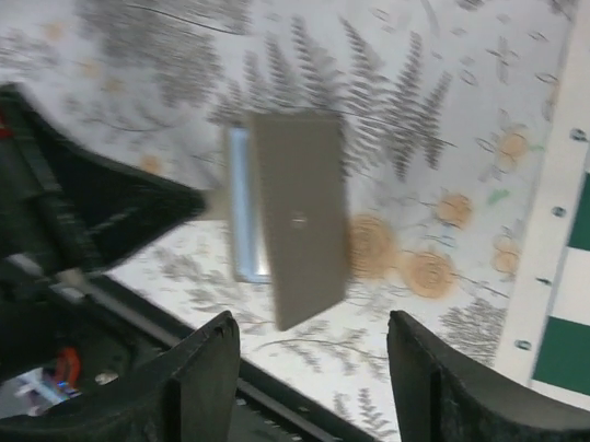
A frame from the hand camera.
> Give the true size of the card holder at (282, 149) along its longest axis. Give it in m. Just the number.
0.115
> Check whether the width of the card holder at (282, 149) is under 0.033 m. Write 1 for yes and 0 for no.
0
